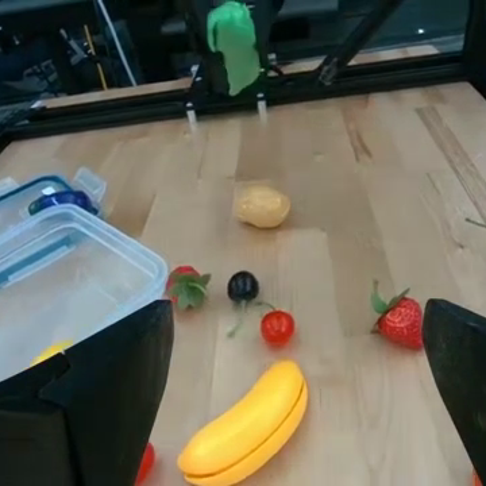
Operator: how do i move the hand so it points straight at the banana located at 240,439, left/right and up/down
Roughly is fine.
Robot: Left by 15 millimeters, then down by 126 millimeters
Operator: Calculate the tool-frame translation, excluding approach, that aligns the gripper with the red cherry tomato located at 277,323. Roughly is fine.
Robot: Right by 9 millimeters, then down by 102 millimeters
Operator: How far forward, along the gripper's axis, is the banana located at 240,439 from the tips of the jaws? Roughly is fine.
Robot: 93 millimeters
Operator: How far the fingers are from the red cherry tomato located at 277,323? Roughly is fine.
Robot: 206 millimeters
